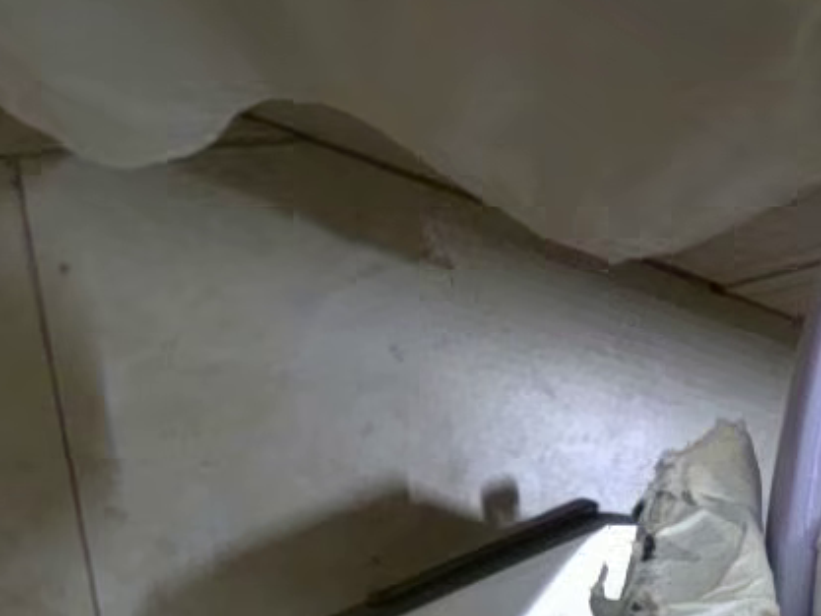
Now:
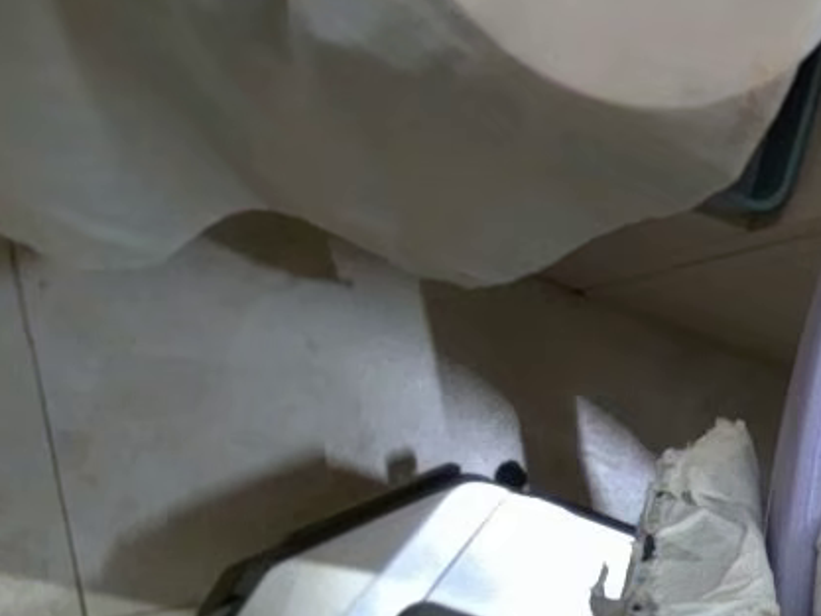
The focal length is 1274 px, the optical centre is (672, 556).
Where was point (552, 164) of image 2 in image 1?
[787, 67]
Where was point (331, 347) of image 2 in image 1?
[417, 353]
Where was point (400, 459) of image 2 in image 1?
[499, 492]
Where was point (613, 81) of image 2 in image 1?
out of view
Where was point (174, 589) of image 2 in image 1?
out of view
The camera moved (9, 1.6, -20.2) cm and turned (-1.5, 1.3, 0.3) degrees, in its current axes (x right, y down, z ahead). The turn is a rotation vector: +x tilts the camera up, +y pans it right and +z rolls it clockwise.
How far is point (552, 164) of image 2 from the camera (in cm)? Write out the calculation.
In image 1: (787, 67)
Lens distortion: small
With the camera's turn undone = (787, 67) rotated by (1.5, -1.3, -0.3) degrees = (756, 29)
Disparity in x = 756 - 552 = 204 px
Pixels from centre = 756 - 672 = 84 px
Depth = (focal length · move right - pixels from centre · move ahead) / disparity = (1274 · 9 - 84 · (-20.2)) / 204 = (11466 - (-1696.8)) / 204 = 13162.8 / 204 = 64.5 cm
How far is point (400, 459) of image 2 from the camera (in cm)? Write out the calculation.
In image 1: (499, 492)
Lens distortion: small
With the camera's turn undone = (499, 492) rotated by (1.5, -1.3, -0.3) degrees = (469, 459)
Disparity in x = 469 - 400 = 69 px
Pixels from centre = 469 - 672 = -203 px
Depth = (focal length · move right - pixels from centre · move ahead) / disparity = (1274 · 9 - (-203) · (-20.2)) / 69 = (11466 - 4100.6) / 69 = 7365.4 / 69 = 106.7 cm
